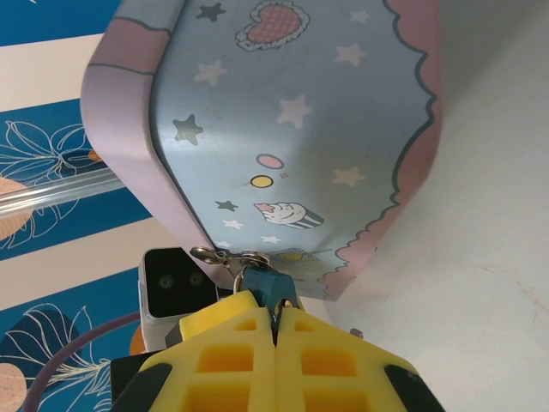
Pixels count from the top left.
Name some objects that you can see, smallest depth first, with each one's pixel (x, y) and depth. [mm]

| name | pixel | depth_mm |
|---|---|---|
| pink and blue box | [297, 133] | 65 |
| white and black camera | [172, 287] | 198 |
| clear plastic rod | [84, 185] | 800 |

